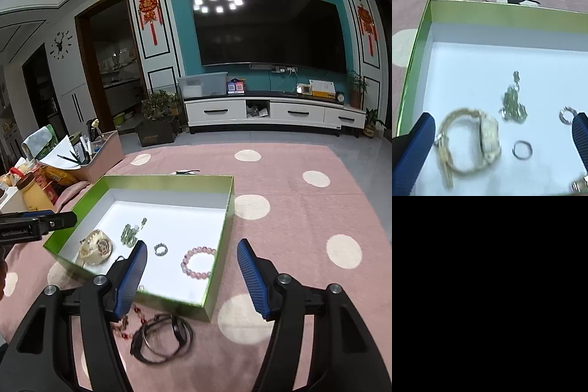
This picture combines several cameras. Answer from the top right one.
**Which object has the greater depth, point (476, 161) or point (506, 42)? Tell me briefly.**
Point (506, 42).

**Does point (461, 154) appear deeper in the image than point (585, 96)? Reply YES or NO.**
NO

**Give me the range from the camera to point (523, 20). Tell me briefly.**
It's 258mm away.

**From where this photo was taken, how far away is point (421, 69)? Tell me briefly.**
I'd estimate 228mm.

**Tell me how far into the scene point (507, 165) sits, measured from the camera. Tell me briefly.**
Looks like 224mm.

